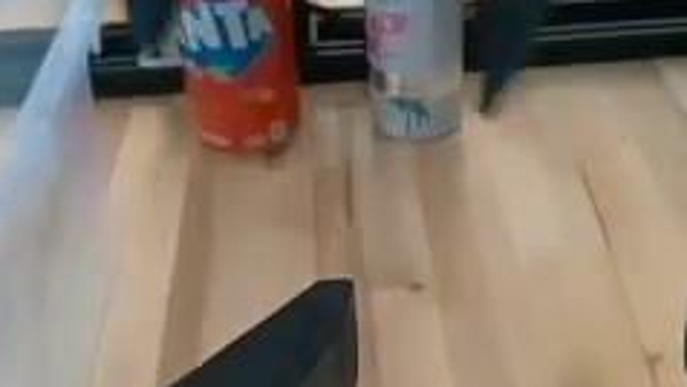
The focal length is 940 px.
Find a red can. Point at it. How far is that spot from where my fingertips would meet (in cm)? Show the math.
Where the fingertips would meet: at (527, 319), depth: about 11.0 cm
Red can: at (238, 44), depth: about 51.3 cm
Forward = object depth - fingertip depth = 51.3 - 11.0 = 40.3 cm
Right of the fingertips: about -12.1 cm
Down from the fingertips: about -8.0 cm
Straight-line distance = sqrt(forward^2 + right^2 + down^2) = sqrt(40.3^2 + (-12.1)^2 + (-8.0)^2) = 42.8 cm
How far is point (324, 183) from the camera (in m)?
0.535
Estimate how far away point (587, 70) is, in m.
0.638
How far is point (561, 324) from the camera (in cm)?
44.2
